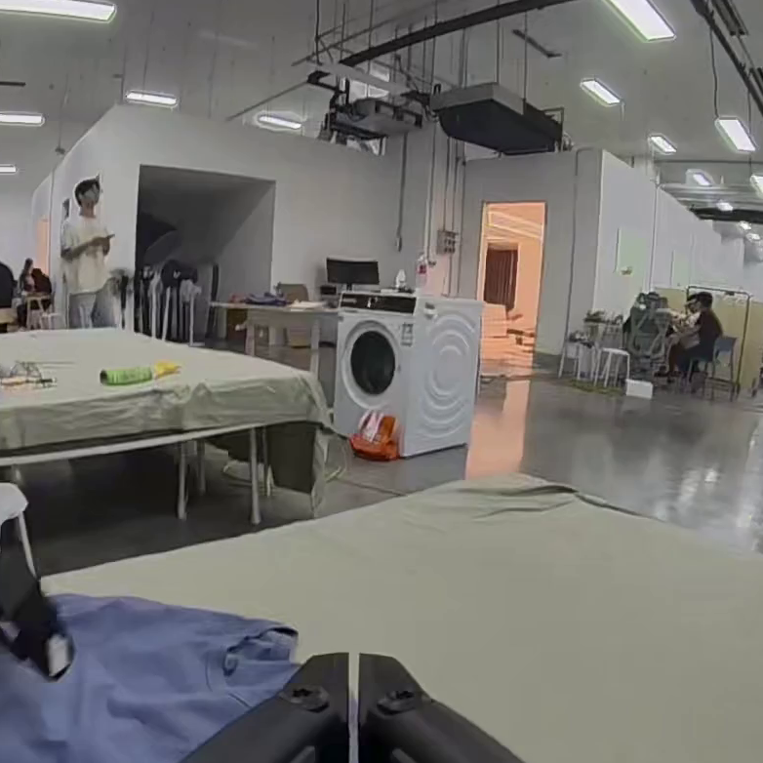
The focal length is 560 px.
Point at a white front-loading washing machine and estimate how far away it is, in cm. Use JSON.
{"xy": [408, 363], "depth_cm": 273.7}
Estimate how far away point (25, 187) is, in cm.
820.9
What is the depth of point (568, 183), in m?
6.647
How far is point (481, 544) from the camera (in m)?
0.863
